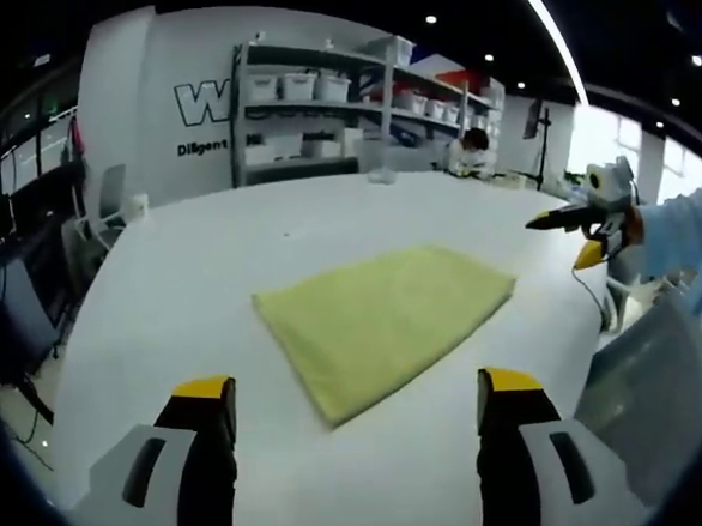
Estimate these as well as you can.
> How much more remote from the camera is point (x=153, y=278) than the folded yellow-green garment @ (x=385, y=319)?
~5 centimetres
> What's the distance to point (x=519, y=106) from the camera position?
~381 centimetres
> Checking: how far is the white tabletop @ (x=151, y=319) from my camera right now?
~28 centimetres
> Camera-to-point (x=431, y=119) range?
~270 centimetres
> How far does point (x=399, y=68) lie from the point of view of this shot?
~215 centimetres
